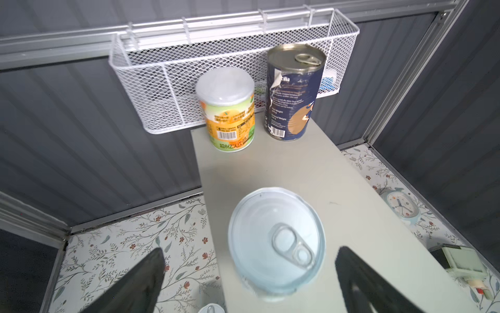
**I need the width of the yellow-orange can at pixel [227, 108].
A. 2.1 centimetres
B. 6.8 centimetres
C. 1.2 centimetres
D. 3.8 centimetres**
B.

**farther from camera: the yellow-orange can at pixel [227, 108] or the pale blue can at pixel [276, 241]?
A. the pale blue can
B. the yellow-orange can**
B.

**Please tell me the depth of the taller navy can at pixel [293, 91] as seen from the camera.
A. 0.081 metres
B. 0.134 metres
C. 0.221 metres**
C.

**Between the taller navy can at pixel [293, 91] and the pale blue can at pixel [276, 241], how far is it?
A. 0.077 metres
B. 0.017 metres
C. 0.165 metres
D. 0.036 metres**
C.

